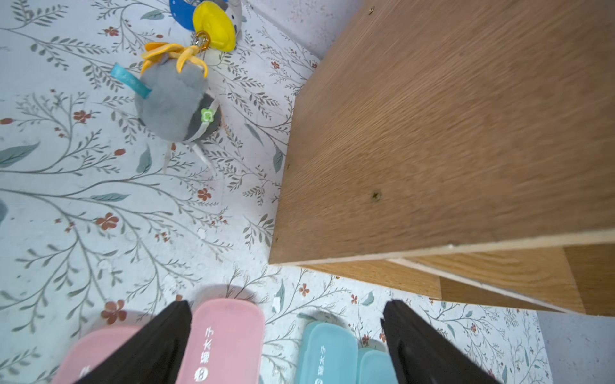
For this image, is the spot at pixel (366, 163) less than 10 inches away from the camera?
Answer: yes
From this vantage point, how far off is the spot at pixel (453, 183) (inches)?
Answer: 3.8
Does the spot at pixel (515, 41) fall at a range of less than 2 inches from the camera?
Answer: no
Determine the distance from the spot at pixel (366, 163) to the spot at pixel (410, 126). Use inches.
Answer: 1.4
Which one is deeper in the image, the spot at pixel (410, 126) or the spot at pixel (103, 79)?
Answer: spot at pixel (103, 79)
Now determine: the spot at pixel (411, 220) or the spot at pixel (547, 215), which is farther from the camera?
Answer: spot at pixel (411, 220)
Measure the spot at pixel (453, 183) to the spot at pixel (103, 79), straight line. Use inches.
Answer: 13.0
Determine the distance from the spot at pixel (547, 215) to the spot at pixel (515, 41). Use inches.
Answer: 2.8
